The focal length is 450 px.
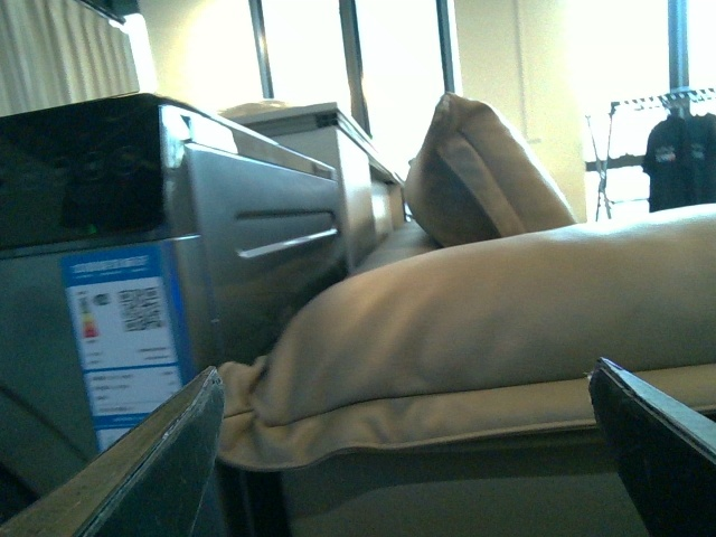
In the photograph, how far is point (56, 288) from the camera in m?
0.261

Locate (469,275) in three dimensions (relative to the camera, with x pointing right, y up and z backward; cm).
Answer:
(7.3, -0.1, -29.4)

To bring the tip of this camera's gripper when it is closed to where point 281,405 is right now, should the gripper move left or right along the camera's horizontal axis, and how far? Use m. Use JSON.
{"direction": "left", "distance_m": 0.056}

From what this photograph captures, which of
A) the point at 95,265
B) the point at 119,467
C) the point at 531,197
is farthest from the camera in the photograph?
the point at 531,197

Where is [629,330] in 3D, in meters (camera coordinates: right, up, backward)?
(0.160, -0.034, -0.261)

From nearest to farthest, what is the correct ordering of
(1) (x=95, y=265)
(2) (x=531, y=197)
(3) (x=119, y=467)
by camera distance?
1. (3) (x=119, y=467)
2. (1) (x=95, y=265)
3. (2) (x=531, y=197)

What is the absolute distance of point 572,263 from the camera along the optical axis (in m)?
0.283

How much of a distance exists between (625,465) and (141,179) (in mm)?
251

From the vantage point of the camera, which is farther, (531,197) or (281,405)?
(531,197)

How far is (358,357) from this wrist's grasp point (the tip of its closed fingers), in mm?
177

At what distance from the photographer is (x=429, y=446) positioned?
0.260m

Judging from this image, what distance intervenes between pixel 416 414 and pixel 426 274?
92mm

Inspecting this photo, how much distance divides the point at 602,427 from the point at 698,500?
2.4 centimetres

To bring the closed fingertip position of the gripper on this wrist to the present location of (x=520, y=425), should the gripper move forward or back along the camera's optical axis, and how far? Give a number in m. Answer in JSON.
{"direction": "forward", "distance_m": 0.148}

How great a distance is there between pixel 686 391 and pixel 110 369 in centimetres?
32.8

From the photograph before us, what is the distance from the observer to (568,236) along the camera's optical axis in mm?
307

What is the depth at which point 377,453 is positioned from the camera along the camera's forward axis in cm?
26.7

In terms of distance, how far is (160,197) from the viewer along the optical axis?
24.5 centimetres

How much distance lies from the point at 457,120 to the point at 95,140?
0.432 metres

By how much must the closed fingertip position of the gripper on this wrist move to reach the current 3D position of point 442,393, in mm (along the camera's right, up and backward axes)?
(44, -51, -174)

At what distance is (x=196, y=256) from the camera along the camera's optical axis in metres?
0.266

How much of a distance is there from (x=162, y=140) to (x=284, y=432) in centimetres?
18.4

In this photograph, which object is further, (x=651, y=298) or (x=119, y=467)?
(x=651, y=298)

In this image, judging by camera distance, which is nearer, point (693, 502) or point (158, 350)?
point (693, 502)

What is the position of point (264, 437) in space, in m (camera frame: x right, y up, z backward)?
(-0.057, -0.100, -0.270)

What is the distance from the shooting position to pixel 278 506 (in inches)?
11.44

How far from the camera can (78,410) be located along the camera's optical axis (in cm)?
27.1
